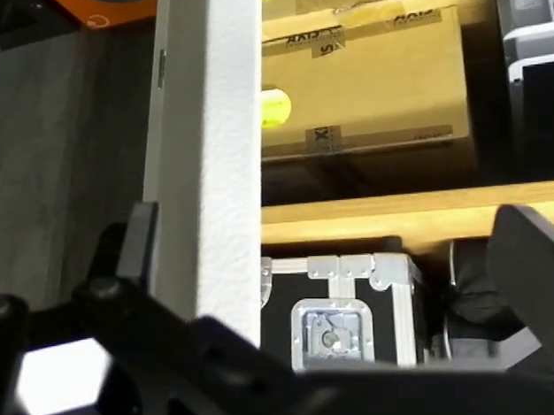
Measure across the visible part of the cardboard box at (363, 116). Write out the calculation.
Actual span: about 22.1 cm
Edges: (353, 30), (372, 181)
Span in the image = sqrt((372 - 353)^2 + (181 - 30)^2) = 152 px
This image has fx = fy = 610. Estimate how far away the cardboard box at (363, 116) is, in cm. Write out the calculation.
Depth = focal length * actual span / span in the image = 610 * 22.1 / 152 = 88.7 cm
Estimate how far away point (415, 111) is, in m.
0.802
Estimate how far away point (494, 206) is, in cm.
67.5
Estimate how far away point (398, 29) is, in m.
0.848
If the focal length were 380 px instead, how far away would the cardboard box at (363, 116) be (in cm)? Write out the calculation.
Depth = focal length * actual span / span in the image = 380 * 22.1 / 152 = 55.2 cm
